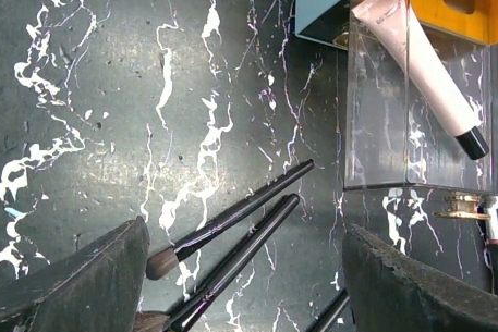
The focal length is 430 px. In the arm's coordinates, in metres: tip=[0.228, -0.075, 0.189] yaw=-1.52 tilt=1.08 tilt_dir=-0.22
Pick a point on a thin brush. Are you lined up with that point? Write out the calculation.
Thin brush: pixel (164, 260)
Spot straight below the gripper: (137, 234)
Offset right in the picture ≈ 0.018 m
Offset up in the picture ≈ -0.019 m
Picture right, in the arm's axes = (cos(yaw), sin(yaw)) = (cos(-1.52), sin(-1.52)) = (0.051, -0.999)
Picture up, in the arm's axes = (-sin(yaw), cos(yaw)) = (0.999, 0.051)
Move = offset right × picture right + offset up × picture up = 0.018 × (0.051, -0.999) + (-0.019) × (0.999, 0.051) = (-0.018, -0.019) m
Goal = tip + move = (0.228, -0.075) + (-0.018, -0.019) = (0.210, -0.094) m
Length of the move = √((-0.018)² + (-0.019)²) = 0.026 m
Lined up (within 0.02 m)? 0.026 ≥ 0.02, so no
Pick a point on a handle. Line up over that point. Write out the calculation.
Handle: pixel (227, 271)
Spot straight below the gripper: (137, 234)
Offset right in the picture ≈ 0.066 m
Offset up in the picture ≈ -0.027 m
Picture right, in the arm's axes = (cos(yaw), sin(yaw)) = (cos(-1.52), sin(-1.52)) = (0.051, -0.999)
Picture up, in the arm's axes = (-sin(yaw), cos(yaw)) = (0.999, 0.051)
Move = offset right × picture right + offset up × picture up = 0.066 × (0.051, -0.999) + (-0.027) × (0.999, 0.051) = (-0.024, -0.067) m
Goal = tip + move = (0.228, -0.075) + (-0.024, -0.067) = (0.204, -0.142) m
Length of the move = √((-0.024)² + (-0.067)²) = 0.071 m
Lined up already (within 0.02 m)? 0.071 ≥ 0.02, so no
